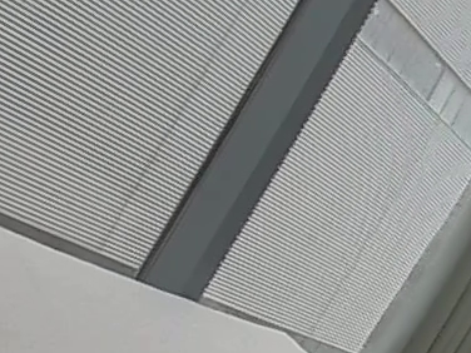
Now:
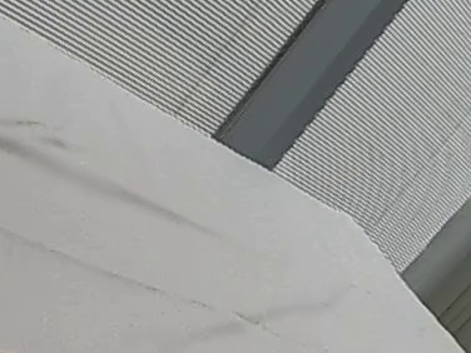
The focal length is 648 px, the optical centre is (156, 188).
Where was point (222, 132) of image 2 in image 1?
[151, 258]
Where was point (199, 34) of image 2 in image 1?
[121, 159]
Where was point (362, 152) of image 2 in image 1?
[298, 247]
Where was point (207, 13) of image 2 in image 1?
[126, 137]
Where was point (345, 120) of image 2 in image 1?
[276, 221]
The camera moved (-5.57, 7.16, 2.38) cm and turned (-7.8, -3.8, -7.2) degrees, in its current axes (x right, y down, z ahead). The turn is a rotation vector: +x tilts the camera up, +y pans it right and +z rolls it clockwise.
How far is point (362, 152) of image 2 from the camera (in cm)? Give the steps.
Same point in image 1: (298, 247)
Lens distortion: too large to triangulate
Depth by eye ≈ 158.6 cm
